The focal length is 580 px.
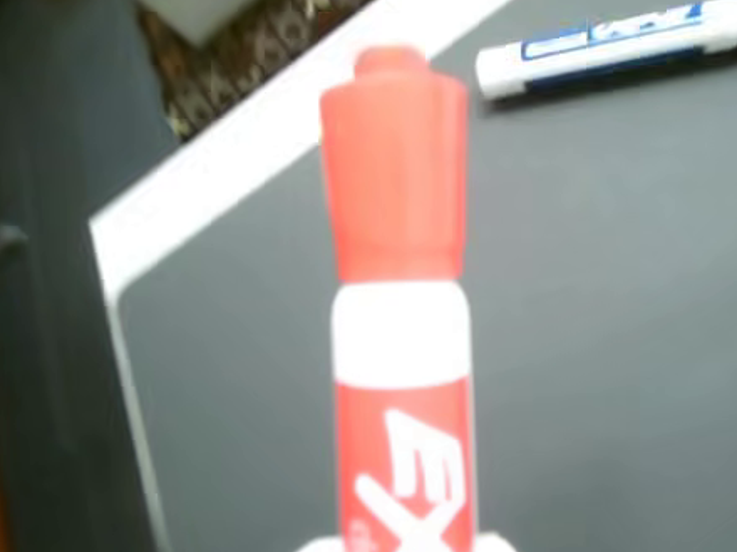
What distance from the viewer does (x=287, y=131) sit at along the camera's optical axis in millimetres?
301

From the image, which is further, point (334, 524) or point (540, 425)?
point (334, 524)

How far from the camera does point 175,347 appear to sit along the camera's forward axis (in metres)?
0.316

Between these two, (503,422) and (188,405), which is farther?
(188,405)

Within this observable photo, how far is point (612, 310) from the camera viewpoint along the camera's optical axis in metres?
0.200

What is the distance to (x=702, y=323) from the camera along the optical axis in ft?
0.604

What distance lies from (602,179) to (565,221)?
20mm

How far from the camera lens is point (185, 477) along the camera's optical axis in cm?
29.5

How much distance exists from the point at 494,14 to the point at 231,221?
0.541 feet

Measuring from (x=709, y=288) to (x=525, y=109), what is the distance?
100 millimetres

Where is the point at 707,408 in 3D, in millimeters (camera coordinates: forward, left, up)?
(179, -109, -43)

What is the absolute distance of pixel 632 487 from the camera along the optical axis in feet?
0.613

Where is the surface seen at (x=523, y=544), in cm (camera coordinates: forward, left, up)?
(20.3, -5.4, -9.4)

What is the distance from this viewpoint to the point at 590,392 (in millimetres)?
199

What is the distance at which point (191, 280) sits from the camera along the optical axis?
319mm

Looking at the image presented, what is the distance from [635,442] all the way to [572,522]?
0.035m

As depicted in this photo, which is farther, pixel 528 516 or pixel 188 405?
pixel 188 405

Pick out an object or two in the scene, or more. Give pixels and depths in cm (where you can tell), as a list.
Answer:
- red marker (399, 355)
- blue-capped marker (655, 20): 19.9 cm
